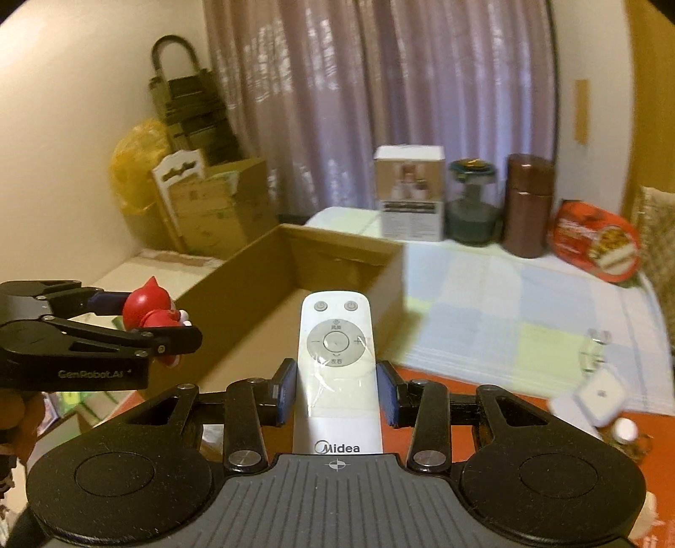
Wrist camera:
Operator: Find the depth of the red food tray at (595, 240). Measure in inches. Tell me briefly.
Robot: Depth: 17.8 inches.
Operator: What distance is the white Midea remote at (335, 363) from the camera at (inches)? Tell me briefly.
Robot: Estimated at 5.5 inches.
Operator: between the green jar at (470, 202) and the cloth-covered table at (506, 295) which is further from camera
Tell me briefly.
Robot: My answer is the green jar.
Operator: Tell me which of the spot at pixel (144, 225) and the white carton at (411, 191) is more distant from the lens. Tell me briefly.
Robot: It would be the spot at pixel (144, 225).
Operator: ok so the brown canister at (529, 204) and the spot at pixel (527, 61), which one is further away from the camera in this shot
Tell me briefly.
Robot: The spot at pixel (527, 61) is farther.
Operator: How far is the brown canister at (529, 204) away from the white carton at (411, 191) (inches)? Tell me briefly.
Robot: Best guess: 9.2 inches.
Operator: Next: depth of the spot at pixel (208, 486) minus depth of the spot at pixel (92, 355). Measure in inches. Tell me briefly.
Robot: Approximately -2.8 inches.
